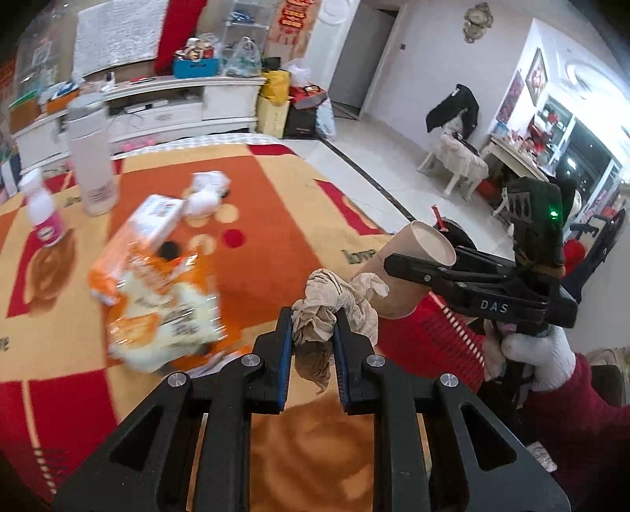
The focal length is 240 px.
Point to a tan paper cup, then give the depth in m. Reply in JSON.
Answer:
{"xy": [397, 299], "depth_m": 0.205}

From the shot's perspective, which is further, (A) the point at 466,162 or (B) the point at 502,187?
(B) the point at 502,187

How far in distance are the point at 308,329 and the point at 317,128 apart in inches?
84.44

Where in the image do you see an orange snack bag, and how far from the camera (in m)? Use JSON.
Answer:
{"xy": [165, 314], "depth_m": 0.154}

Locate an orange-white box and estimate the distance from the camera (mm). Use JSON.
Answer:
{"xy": [153, 224], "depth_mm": 236}

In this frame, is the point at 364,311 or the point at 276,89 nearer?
the point at 364,311

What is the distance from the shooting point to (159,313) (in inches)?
6.14

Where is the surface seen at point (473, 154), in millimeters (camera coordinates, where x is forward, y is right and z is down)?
(1646, 1421, -896)

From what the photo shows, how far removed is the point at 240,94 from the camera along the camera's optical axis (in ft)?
4.56

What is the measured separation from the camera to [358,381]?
0.07m

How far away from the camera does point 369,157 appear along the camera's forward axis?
201.8cm

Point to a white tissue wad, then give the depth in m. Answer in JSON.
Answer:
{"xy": [205, 193], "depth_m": 0.272}

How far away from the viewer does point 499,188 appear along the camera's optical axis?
232.0cm

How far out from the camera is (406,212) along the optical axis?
1.51m

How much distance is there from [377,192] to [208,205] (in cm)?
147.0

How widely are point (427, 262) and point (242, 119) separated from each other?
1.84m

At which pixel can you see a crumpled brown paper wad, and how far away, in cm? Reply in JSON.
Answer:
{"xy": [334, 299], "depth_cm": 11.7}

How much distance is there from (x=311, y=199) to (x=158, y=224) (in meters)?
0.23

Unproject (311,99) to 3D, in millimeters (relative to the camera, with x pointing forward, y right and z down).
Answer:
(1664, -5, -1269)

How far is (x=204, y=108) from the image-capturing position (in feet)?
4.38

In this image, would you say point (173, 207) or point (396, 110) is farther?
point (396, 110)

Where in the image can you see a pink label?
[44, 217]

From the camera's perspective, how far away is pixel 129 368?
153 millimetres
